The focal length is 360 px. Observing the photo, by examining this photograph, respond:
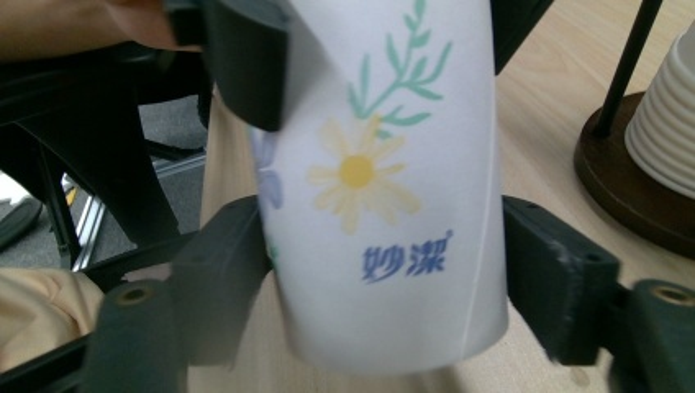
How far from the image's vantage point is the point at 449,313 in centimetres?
7.1

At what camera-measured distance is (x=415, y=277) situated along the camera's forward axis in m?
0.07

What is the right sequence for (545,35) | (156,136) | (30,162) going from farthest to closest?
(156,136), (30,162), (545,35)

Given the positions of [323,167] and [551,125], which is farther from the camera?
[551,125]

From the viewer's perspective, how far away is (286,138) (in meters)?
0.07

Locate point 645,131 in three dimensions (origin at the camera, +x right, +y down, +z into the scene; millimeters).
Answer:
(134, -29, 159)

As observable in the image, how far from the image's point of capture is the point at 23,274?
269mm

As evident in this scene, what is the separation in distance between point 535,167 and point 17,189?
1734 mm

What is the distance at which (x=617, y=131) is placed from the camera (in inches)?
7.17

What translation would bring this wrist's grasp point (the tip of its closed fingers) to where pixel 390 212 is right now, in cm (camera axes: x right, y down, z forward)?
(-0.1, -0.4, -4.9)

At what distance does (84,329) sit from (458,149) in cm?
27.1

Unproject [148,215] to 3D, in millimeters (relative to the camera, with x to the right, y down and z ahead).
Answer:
(-241, 24, 431)

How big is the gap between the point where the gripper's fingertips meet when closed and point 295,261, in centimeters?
3.7

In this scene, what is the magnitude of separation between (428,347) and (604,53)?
0.887 feet

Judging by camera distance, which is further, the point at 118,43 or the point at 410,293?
the point at 118,43

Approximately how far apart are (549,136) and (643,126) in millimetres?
47

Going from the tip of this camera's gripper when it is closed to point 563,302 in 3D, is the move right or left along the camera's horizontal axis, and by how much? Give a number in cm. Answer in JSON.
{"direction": "right", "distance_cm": 3.2}

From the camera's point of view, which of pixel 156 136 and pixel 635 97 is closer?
pixel 635 97

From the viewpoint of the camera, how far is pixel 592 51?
24.8 centimetres

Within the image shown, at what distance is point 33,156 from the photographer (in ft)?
3.36

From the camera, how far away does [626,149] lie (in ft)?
0.57

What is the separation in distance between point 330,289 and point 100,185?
400mm

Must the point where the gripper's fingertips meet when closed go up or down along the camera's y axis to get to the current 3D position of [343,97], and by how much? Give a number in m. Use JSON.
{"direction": "up", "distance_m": 0.023}

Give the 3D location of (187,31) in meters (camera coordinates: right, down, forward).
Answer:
(-0.030, -0.031, 0.067)

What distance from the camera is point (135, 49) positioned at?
0.944 feet

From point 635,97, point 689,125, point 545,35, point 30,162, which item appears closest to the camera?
point 689,125
